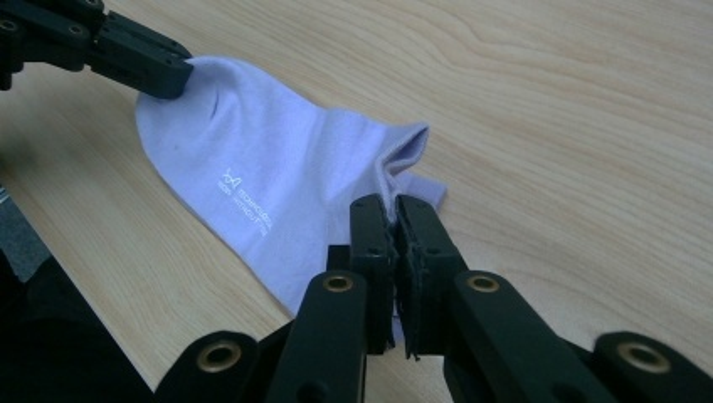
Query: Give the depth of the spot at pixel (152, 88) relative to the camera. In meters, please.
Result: ~0.181 meters.
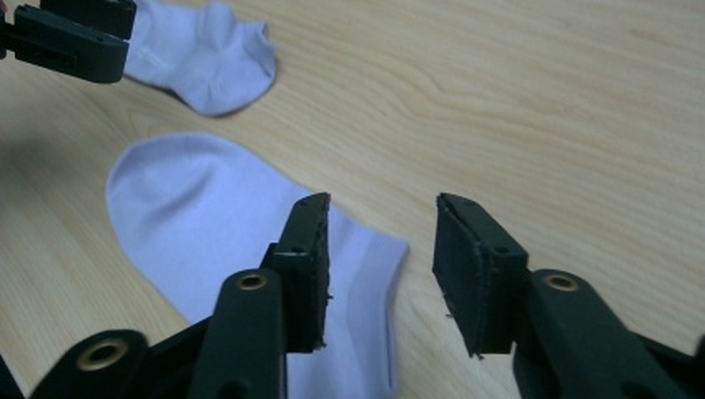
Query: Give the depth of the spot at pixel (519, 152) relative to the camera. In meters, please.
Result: ~0.188 meters.
